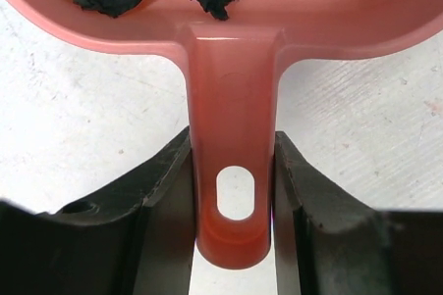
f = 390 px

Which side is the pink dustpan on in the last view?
Right
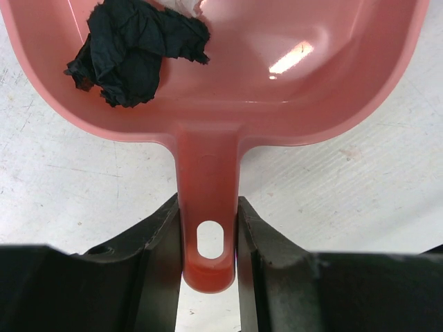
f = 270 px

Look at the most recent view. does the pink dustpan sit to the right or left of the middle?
Right
